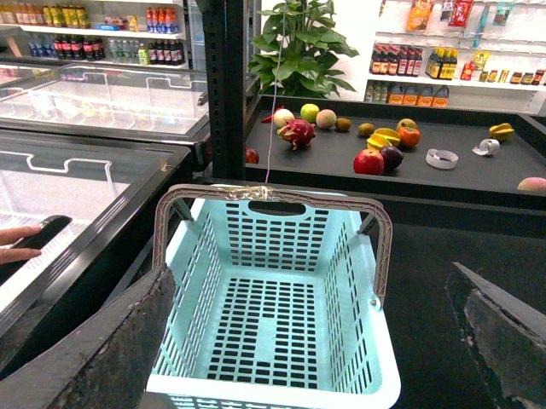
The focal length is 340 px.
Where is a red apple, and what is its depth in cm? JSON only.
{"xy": [368, 162], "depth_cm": 108.7}
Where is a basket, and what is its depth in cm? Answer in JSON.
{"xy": [277, 324], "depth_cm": 61.7}
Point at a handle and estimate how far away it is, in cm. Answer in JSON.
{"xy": [264, 193], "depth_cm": 40.4}
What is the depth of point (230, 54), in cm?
77.8
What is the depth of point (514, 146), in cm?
137.1
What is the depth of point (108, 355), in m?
0.07
